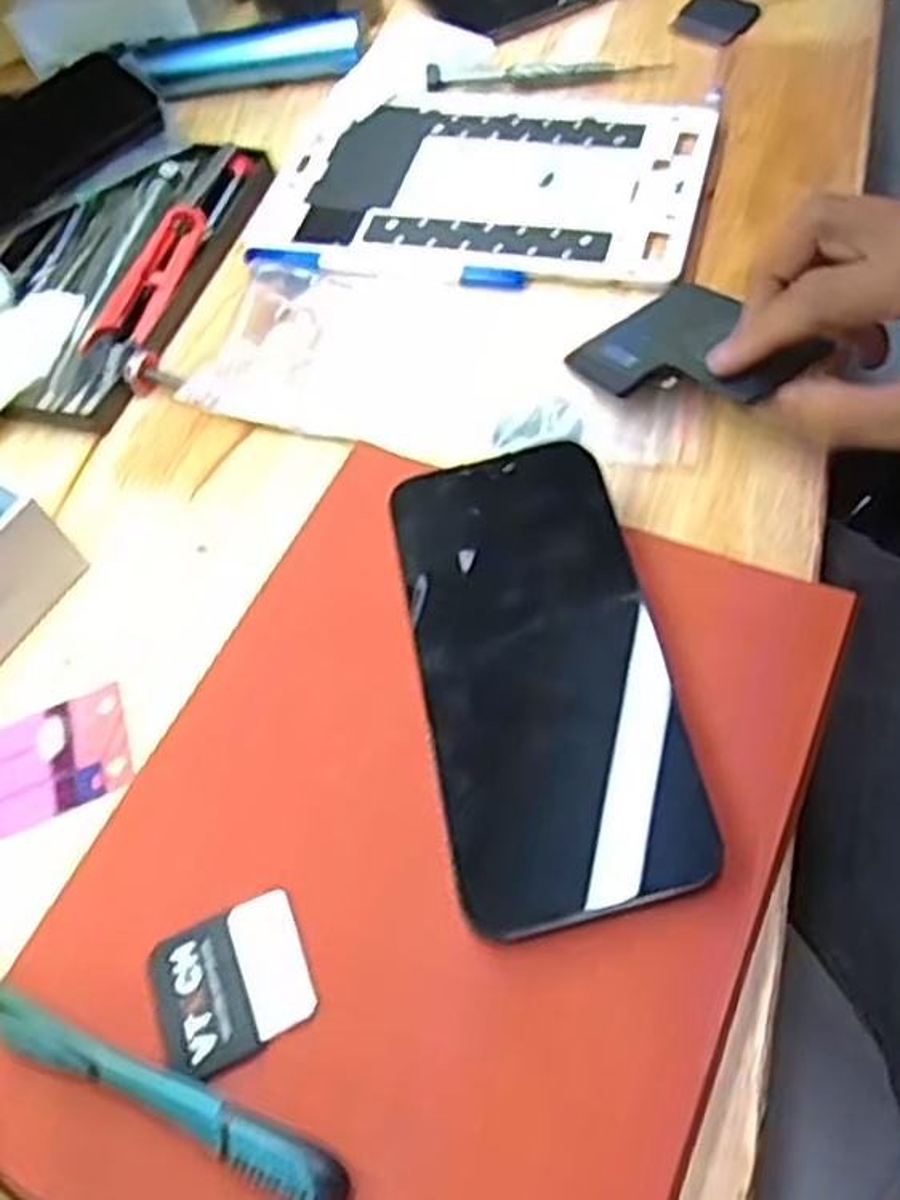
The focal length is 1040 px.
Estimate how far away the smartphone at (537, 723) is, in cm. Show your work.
Edge pixels: (478, 461), (607, 915)
Actual size across the line of sight ≈ 15.0 cm
Size in the image = sqrt((607 - 478)^2 + (915 - 461)^2) = 472 px
Distance = focal length * actual size / size in the image = 1040 * 15.0 / 472 = 33.1 cm
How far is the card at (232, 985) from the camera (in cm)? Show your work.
Edge pixels: (157, 1026), (307, 956)
Actual size across the line of sight ≈ 4.7 cm
Size in the image = sqrt((307 - 157)^2 + (1026 - 956)^2) = 166 px
Distance = focal length * actual size / size in the image = 1040 * 4.7 / 166 = 29.4 cm
